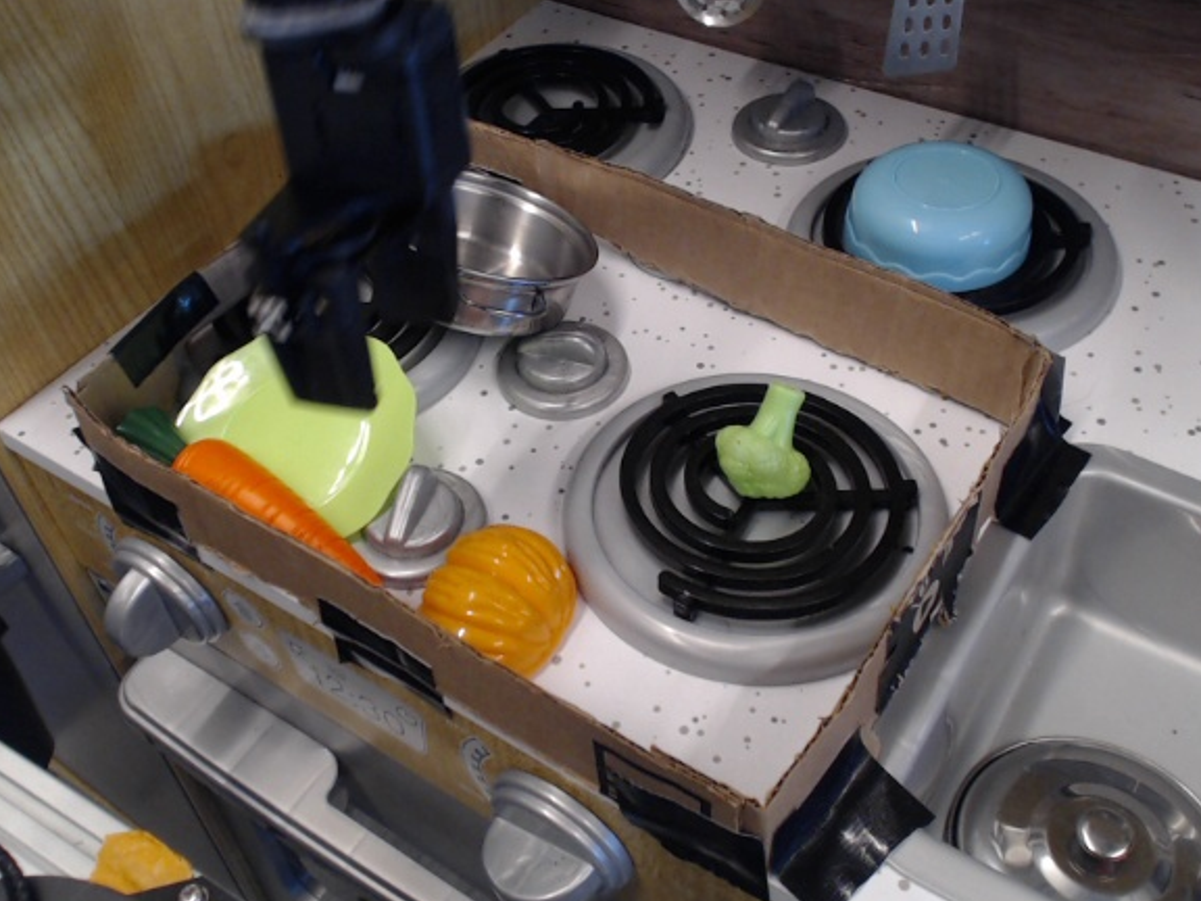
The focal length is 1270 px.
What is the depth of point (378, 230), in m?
0.38
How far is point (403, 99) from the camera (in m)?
0.33
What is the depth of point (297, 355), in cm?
36.8
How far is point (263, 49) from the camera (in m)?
0.34
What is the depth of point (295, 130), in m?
0.35
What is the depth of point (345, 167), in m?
0.35
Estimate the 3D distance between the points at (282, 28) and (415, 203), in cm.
8.3
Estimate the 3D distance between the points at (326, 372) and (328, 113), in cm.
7.5
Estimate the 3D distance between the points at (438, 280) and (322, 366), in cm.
6.0
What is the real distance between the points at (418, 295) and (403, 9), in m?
0.11
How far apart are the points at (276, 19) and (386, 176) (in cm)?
4.9
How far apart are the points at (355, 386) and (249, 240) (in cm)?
5.6
